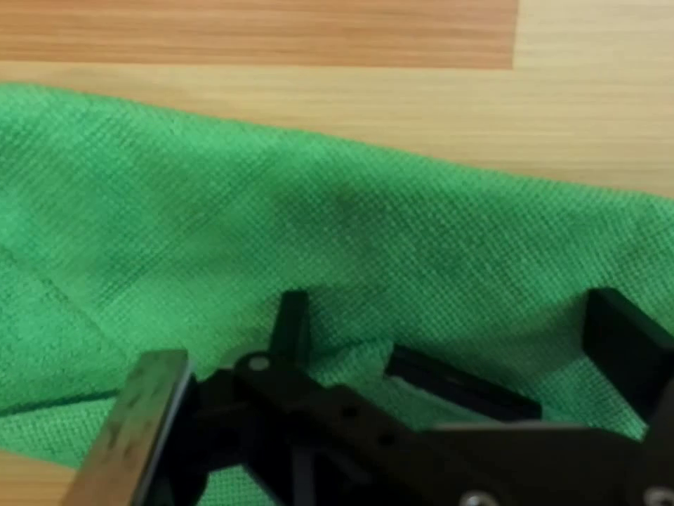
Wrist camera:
Ranking the towel located at (338, 218) and the spot at (130, 431) by distance from the camera, which comes out farther? Reply in plain English. Of the towel located at (338, 218) and the spot at (130, 431), the camera is farther from the towel located at (338, 218).
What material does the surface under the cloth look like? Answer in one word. Wood
If you measured straight from the spot located at (460, 382) to the towel located at (338, 218) with a ruler, what would you get? Reply in plain English. Between the spot located at (460, 382) and the towel located at (338, 218), the distance is 61 mm.
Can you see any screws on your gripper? Yes, a few are visible.
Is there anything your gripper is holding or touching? It looks close to or resting against the green cloth, but it isn't clearly gripping anything.
